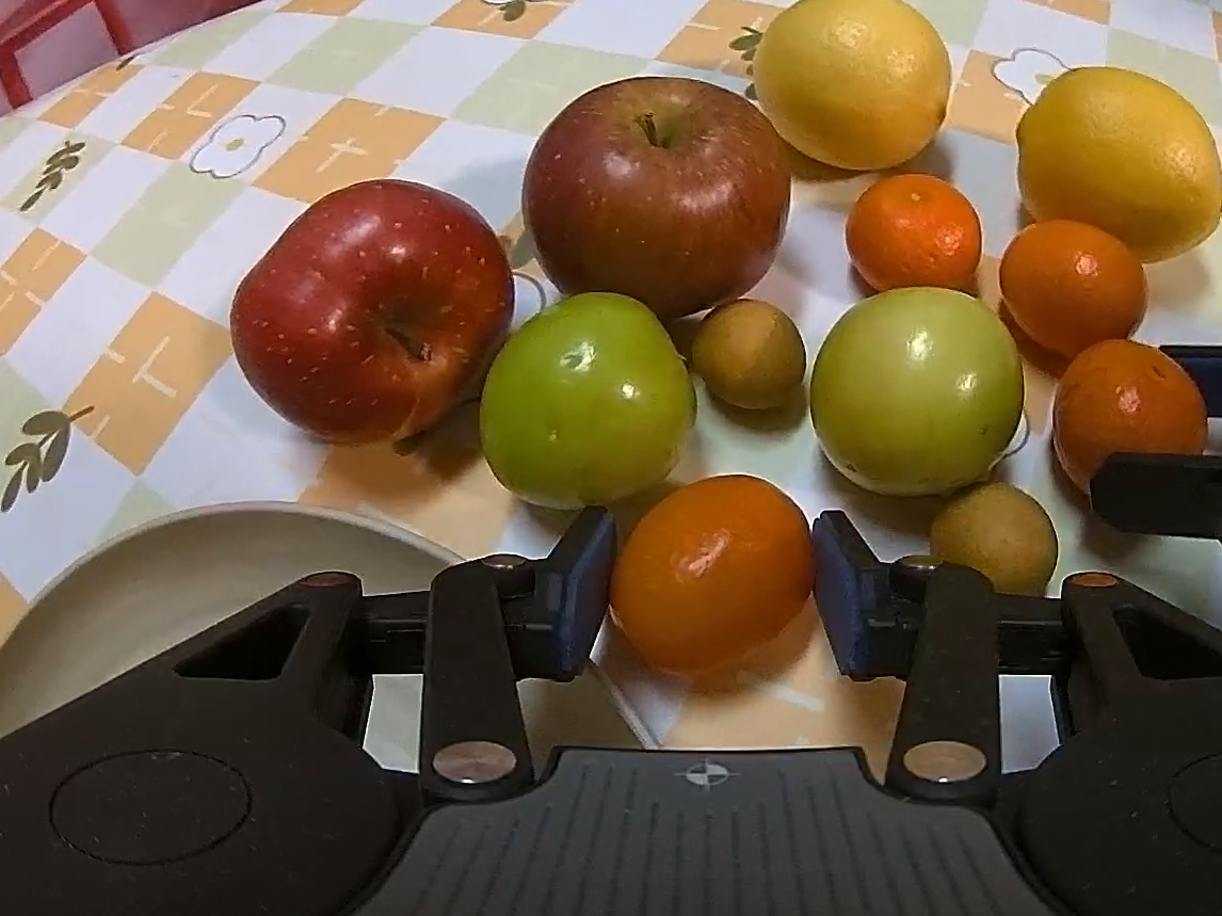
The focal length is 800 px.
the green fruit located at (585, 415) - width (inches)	2
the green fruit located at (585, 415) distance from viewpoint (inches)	6
